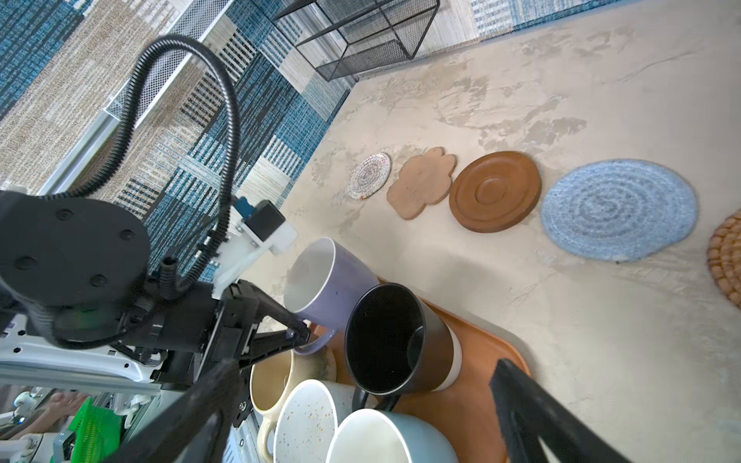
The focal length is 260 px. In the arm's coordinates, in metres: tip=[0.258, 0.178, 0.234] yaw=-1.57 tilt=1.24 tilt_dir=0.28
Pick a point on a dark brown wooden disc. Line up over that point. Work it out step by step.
Dark brown wooden disc: pixel (495, 191)
Going straight down, the gripper lands at: (515, 418)
Error right in the image ≈ 0.055 m, after correcting for the viewing angle (in raw pixels, the point is left of the landing spot)
Error up in the image ≈ 0.224 m
Image right, in the arm's axes = (cos(yaw), sin(yaw)) = (cos(-1.57), sin(-1.57)) = (0.001, -1.000)
Image up, in the arm's axes = (-sin(yaw), cos(yaw)) = (1.000, 0.001)
Move = error right * image right + error up * image up = 0.055 * (0.001, -1.000) + 0.224 * (1.000, 0.001) = (0.224, -0.055) m
New position = tip + move = (0.258, 0.178) + (0.224, -0.055) = (0.482, 0.123) m
Length of the move = sqrt(0.224^2 + (-0.055)^2) = 0.231 m
Lined up before moving (within 0.02 m)? 0.231 >= 0.02, so no
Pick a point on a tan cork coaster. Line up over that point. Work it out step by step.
Tan cork coaster: pixel (423, 184)
Going straight down, the gripper lands at: (515, 418)
Error right in the image ≈ -0.036 m
Error up in the image ≈ 0.295 m
Image right, in the arm's axes = (cos(yaw), sin(yaw)) = (cos(-1.57), sin(-1.57)) = (0.001, -1.000)
Image up, in the arm's axes = (-sin(yaw), cos(yaw)) = (1.000, 0.001)
Move = error right * image right + error up * image up = -0.036 * (0.001, -1.000) + 0.295 * (1.000, 0.001) = (0.295, 0.036) m
New position = tip + move = (0.258, 0.178) + (0.295, 0.036) = (0.553, 0.214) m
Length of the move = sqrt(0.295^2 + 0.036^2) = 0.297 m
Lined up before moving (within 0.02 m)? 0.297 >= 0.02, so no
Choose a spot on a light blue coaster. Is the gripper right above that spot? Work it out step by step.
Light blue coaster: pixel (621, 206)
Going straight down, the gripper lands at: (515, 418)
Error right in the image ≈ 0.148 m
Error up in the image ≈ 0.148 m
Image right, in the arm's axes = (cos(yaw), sin(yaw)) = (cos(-1.57), sin(-1.57)) = (0.001, -1.000)
Image up, in the arm's axes = (-sin(yaw), cos(yaw)) = (1.000, 0.001)
Move = error right * image right + error up * image up = 0.148 * (0.001, -1.000) + 0.148 * (1.000, 0.001) = (0.148, -0.148) m
New position = tip + move = (0.258, 0.178) + (0.148, -0.148) = (0.406, 0.030) m
Length of the move = sqrt(0.148^2 + (-0.148)^2) = 0.209 m
Lined up (within 0.02 m)? 0.209 >= 0.02, so no
